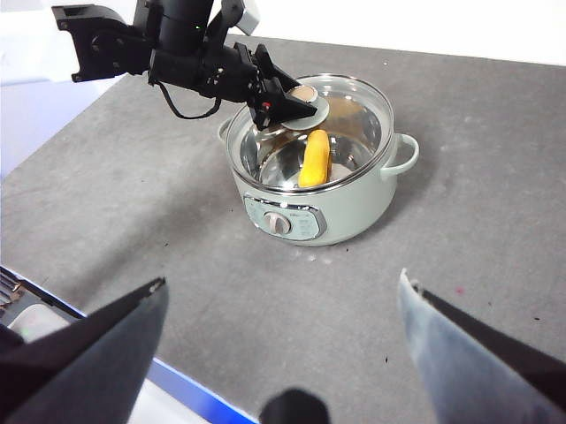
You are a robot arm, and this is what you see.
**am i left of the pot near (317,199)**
yes

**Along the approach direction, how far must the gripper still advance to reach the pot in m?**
0.355 m

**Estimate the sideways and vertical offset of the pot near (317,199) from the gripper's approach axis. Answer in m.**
right: 0.036 m, down: 0.094 m

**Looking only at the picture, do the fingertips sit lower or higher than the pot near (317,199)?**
lower

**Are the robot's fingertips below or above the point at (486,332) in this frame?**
above

